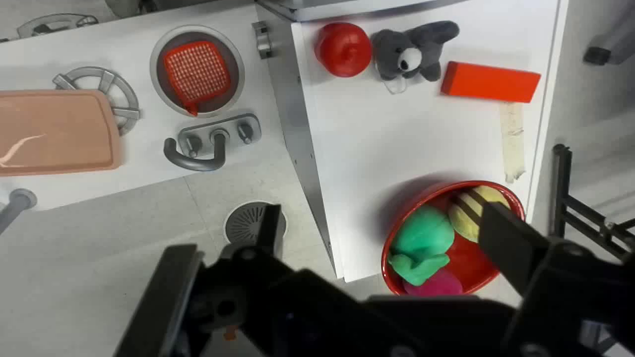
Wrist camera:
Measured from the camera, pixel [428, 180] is 16 inches away.
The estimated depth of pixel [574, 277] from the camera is 4 inches.
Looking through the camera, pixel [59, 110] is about 24 inches away.
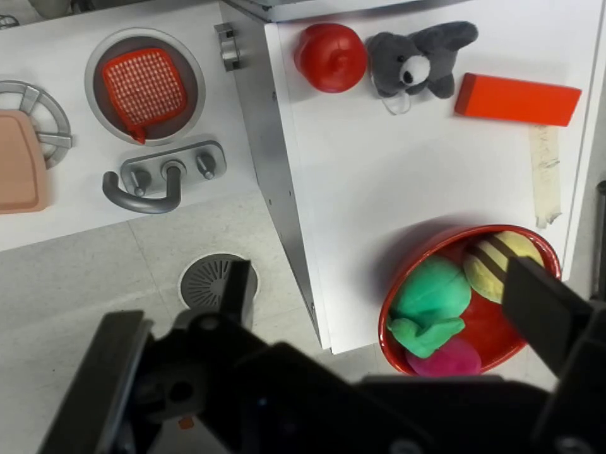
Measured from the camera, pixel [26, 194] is 25 inches away.
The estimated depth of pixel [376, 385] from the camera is 4 inches.
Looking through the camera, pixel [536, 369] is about 76 inches away.
